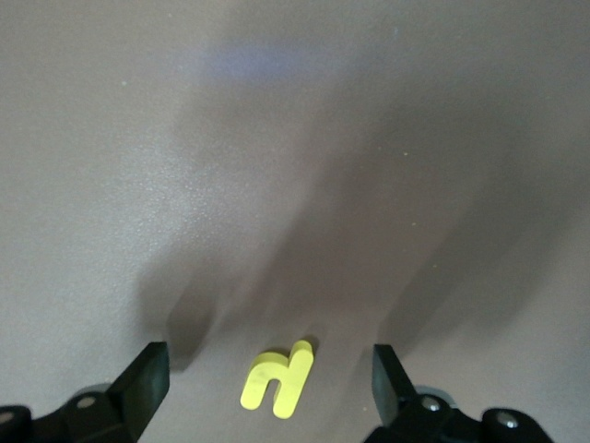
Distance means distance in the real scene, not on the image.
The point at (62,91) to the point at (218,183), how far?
2.6 inches.
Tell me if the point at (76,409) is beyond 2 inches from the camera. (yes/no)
Yes.
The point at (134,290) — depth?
5.8 inches.
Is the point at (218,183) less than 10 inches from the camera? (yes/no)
Yes.
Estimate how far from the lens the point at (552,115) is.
5.3 inches.
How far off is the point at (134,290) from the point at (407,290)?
4.5 inches.
